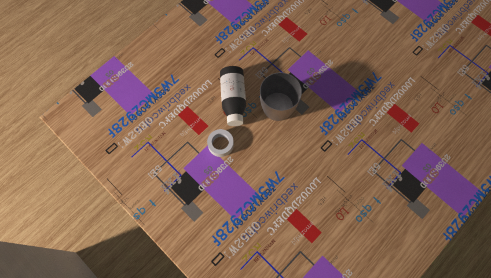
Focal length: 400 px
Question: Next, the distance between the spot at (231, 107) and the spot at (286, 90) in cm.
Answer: About 11.6 cm.

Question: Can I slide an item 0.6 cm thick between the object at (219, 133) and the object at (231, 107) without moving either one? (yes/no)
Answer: Yes.

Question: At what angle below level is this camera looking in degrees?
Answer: About 71°.

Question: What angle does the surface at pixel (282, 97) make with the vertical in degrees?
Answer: About 89°.

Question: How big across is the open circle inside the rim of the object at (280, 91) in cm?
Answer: About 7.3 cm.

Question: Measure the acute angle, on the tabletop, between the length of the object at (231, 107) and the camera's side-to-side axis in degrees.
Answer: About 86°.

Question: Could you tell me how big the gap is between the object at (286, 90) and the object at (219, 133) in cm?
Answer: About 7.6 cm.

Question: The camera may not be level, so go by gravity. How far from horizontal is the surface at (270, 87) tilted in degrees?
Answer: About 82°.

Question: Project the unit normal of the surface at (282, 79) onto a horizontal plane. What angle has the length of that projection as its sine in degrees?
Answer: About 86°.

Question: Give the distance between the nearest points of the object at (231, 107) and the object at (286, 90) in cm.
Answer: About 2.8 cm.

